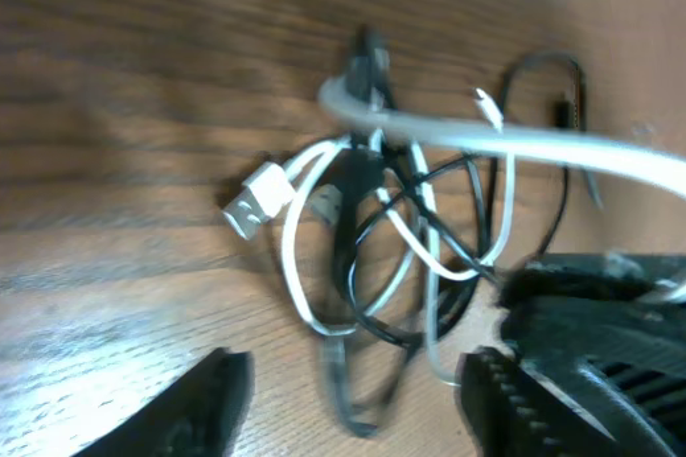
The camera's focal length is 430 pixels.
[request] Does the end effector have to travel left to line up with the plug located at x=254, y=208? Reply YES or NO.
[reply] YES
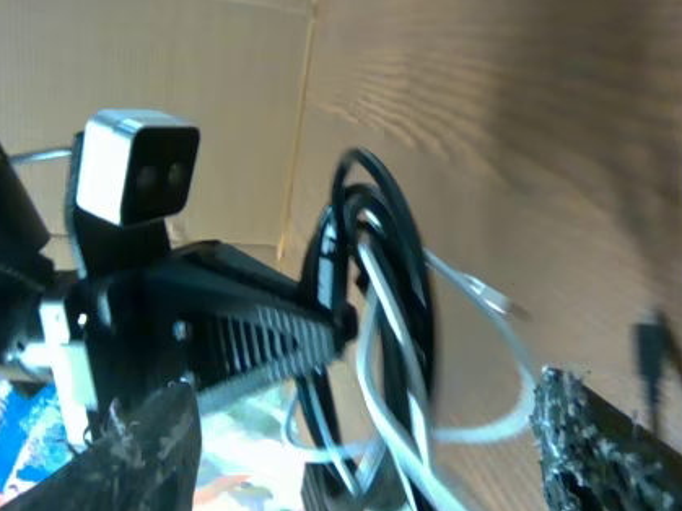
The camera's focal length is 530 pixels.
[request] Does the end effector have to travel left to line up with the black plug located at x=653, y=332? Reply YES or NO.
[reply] NO
